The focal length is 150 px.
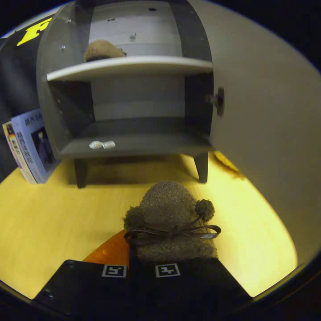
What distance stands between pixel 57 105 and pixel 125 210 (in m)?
0.31

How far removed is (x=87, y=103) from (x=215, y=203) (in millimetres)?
516

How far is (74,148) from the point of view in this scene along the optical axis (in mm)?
279

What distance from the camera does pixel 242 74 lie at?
14.9cm

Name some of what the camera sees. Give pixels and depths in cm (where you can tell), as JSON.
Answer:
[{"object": "yellow wooden floor", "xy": [41, 214], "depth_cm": 23.6}, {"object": "brown fuzzy shoe", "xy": [171, 223]}, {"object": "grey shoe cabinet", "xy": [130, 147], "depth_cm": 27.5}, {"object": "small pale scrap", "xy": [101, 144], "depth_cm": 28.7}]

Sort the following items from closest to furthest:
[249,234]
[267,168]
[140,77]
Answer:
[267,168] → [249,234] → [140,77]

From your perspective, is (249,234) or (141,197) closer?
(249,234)

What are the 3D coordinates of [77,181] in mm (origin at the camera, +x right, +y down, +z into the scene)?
(-214, 62, 331)

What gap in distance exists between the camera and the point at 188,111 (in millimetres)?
486

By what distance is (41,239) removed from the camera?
0.18 meters

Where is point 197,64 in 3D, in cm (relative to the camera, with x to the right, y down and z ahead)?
(7.7, -20.8, 21.4)

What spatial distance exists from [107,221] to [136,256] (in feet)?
0.63

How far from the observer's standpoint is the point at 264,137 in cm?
14.4

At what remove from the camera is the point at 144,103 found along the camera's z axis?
51.0 centimetres

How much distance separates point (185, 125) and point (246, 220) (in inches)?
13.09

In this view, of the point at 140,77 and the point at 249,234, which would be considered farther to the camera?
the point at 140,77

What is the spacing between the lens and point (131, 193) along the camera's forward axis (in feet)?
1.07

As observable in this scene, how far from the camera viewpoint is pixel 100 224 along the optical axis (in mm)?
238
